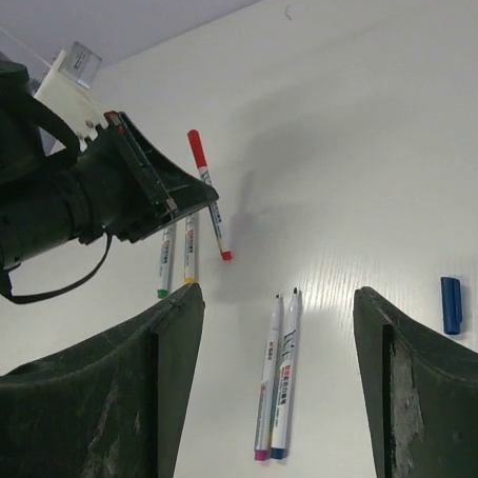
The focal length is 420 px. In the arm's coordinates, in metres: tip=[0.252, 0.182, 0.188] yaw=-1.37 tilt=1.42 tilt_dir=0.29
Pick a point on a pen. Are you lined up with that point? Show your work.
Pen: pixel (261, 444)
Where the gripper would land, going straight down: (418, 381)
Error right in the picture ≈ -0.122 m
Error up in the picture ≈ -0.037 m
Picture right, in the arm's axes = (cos(yaw), sin(yaw)) = (cos(-1.37), sin(-1.37)) = (0.199, -0.980)
Picture up, in the arm's axes = (-sin(yaw), cos(yaw)) = (0.980, 0.199)
Move = error right × picture right + error up × picture up = -0.122 × (0.199, -0.980) + (-0.037) × (0.980, 0.199) = (-0.061, 0.112) m
Target = tip + move = (0.252, 0.182) + (-0.061, 0.112) = (0.191, 0.294) m
Length of the move = √((-0.061)² + 0.112²) = 0.128 m
Lined up (within 0.02 m)? 0.128 ≥ 0.02, so no
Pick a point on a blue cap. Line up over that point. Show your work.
Blue cap: pixel (451, 292)
Where the gripper would land, going straight down: (418, 381)
Error right in the picture ≈ 0.034 m
Error up in the picture ≈ 0.056 m
Picture right, in the arm's axes = (cos(yaw), sin(yaw)) = (cos(-1.37), sin(-1.37)) = (0.199, -0.980)
Picture up, in the arm's axes = (-sin(yaw), cos(yaw)) = (0.980, 0.199)
Move = error right × picture right + error up × picture up = 0.034 × (0.199, -0.980) + 0.056 × (0.980, 0.199) = (0.062, -0.022) m
Target = tip + move = (0.252, 0.182) + (0.062, -0.022) = (0.314, 0.160) m
Length of the move = √(0.062² + (-0.022)²) = 0.066 m
Already lined up (within 0.02 m)? 0.066 ≥ 0.02, so no
